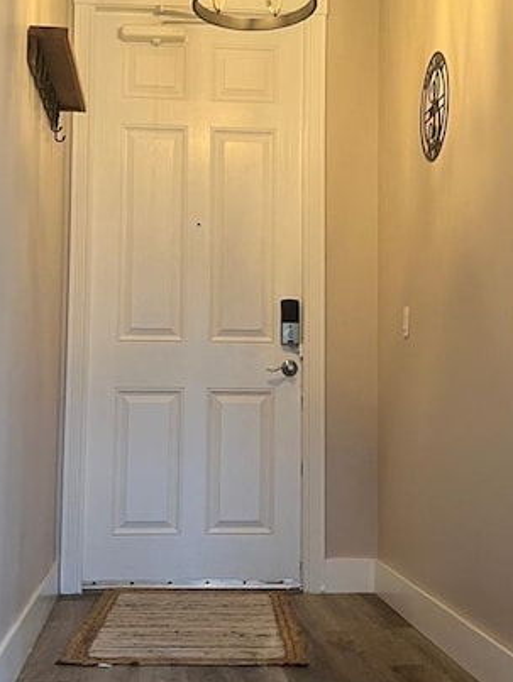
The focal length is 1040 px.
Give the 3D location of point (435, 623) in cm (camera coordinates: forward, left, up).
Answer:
(327, -56, -87)

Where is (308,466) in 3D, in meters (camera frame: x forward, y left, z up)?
(4.20, -0.21, -0.50)

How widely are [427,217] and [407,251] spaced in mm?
261

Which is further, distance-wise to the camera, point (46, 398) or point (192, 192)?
point (192, 192)

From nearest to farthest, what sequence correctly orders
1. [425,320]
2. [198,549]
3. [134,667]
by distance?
[134,667]
[425,320]
[198,549]

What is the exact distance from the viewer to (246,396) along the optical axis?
13.9 feet

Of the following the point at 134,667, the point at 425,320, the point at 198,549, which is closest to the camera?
the point at 134,667

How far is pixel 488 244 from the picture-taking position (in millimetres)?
2855

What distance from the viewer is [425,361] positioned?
3498 mm

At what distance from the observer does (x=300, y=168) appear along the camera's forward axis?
428 centimetres

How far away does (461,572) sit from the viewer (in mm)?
3077

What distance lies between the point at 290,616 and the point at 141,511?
82 cm

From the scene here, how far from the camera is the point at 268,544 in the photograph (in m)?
4.22

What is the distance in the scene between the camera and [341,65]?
4.27 m

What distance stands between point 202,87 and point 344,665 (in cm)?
239

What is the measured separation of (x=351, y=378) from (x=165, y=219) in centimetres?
100

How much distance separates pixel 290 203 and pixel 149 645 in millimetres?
1888

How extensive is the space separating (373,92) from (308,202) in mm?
538

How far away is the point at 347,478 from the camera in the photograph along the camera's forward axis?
13.8 feet

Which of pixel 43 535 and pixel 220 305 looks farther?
pixel 220 305

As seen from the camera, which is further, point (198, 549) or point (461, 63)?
point (198, 549)

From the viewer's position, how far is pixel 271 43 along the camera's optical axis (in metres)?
4.30

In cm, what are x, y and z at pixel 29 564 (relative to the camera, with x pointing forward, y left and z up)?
(322, 69, -67)
